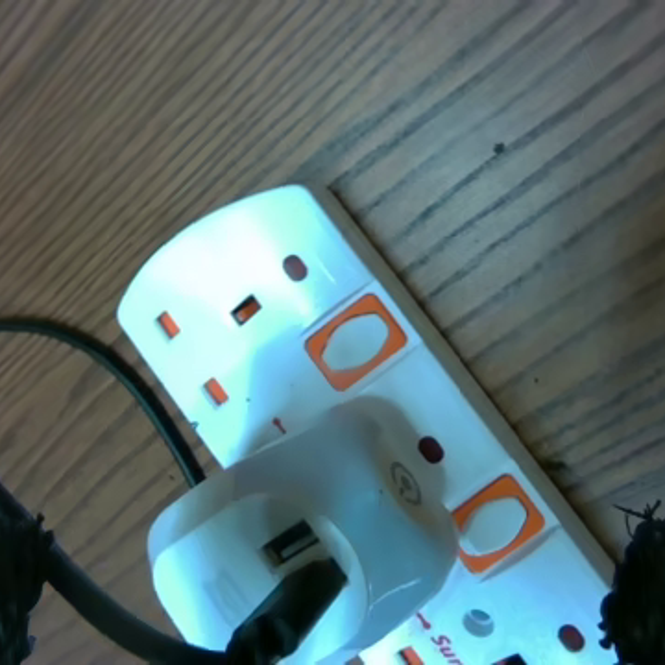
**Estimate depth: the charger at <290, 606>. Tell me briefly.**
10.7cm from the camera.

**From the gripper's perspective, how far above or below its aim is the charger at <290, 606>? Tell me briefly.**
The charger at <290, 606> is 1.8cm down.

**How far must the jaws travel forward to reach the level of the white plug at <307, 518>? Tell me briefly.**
Estimated 2.0cm.

